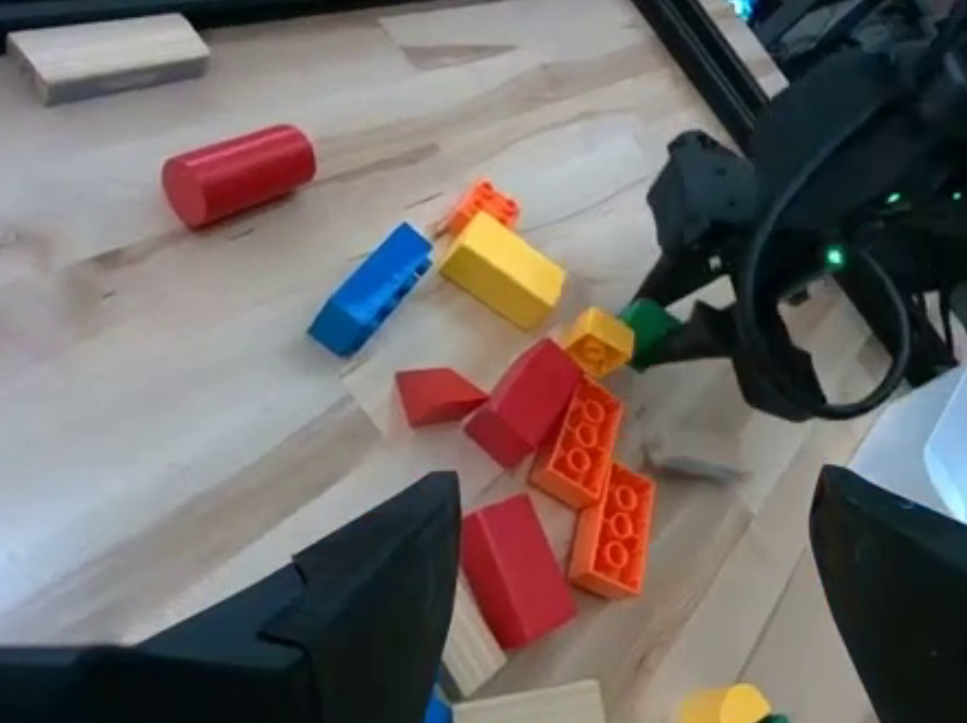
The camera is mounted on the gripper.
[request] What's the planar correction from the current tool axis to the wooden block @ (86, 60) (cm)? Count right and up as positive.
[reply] [-21.7, 8.3]
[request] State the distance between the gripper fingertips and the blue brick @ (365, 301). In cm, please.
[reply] 23.6
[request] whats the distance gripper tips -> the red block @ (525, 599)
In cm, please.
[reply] 21.3
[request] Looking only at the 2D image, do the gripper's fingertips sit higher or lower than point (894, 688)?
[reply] higher
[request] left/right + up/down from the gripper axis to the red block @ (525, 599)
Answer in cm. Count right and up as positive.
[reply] [-2.9, -13.7]
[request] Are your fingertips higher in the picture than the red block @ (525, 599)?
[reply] yes
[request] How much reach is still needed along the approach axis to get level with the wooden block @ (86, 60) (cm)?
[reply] 23.2
